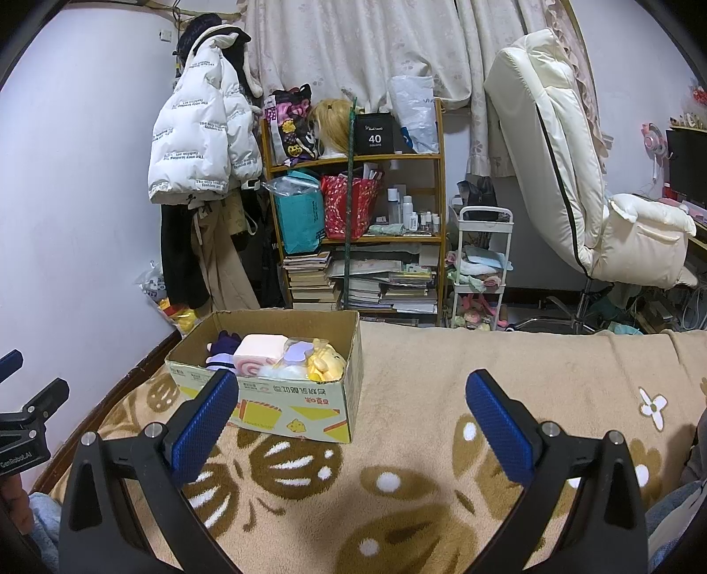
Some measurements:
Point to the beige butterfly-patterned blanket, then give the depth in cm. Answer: (442, 389), 36.9 cm
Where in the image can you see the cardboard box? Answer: (283, 409)
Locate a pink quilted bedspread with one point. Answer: pink quilted bedspread not found
